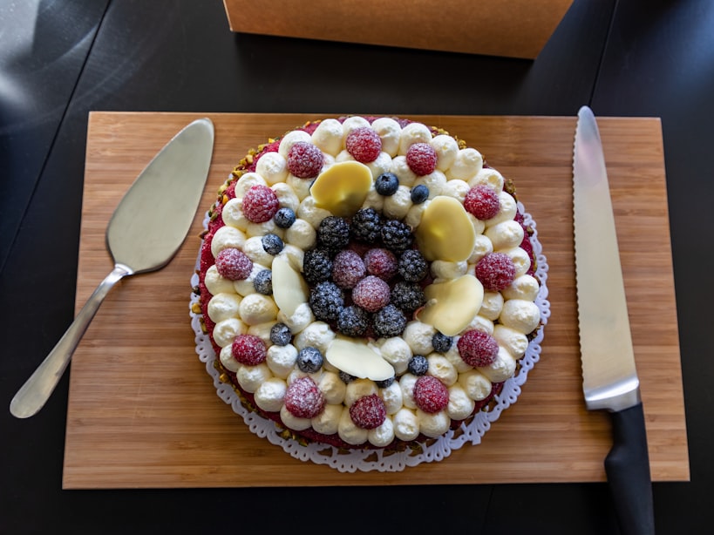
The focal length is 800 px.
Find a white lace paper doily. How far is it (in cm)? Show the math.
Location: (383, 456)
Endpoints: (244, 422), (537, 362)
Size in pixels = √((537 − 244)² + (422 − 362)²) = 299 px
Real size ≈ 21.2 cm
Depth = focal length × real size ÷ size in pixels = 800 × 21.2 ÷ 299 = 56.7 cm
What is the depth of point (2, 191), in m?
0.622
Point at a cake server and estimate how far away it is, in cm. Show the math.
Location: (136, 241)
Endpoints: (21, 416), (212, 124)
Size in pixels = √((212 − 21)² + (416 − 124)²) = 349 px
Real size ≈ 25.7 cm
Depth = focal length × real size ÷ size in pixels = 800 × 25.7 ÷ 349 = 58.9 cm
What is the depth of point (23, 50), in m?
0.644
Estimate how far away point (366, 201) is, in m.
0.525
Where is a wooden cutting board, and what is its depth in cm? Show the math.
Location: (215, 448)
Endpoints: (76, 356), (673, 295)
Size in pixels = √((673 − 76)² + (356 − 295)²) = 600 px
Real size ≈ 44.1 cm
Depth = focal length × real size ÷ size in pixels = 800 × 44.1 ÷ 600 = 58.8 cm
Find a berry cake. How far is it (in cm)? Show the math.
Location: (369, 286)
Endpoints: (201, 252), (544, 320)
Size in pixels = √((544 − 201)² + (320 − 252)²) = 350 px
Real size ≈ 22.5 cm
Depth = focal length × real size ÷ size in pixels = 800 × 22.5 ÷ 350 = 51.4 cm
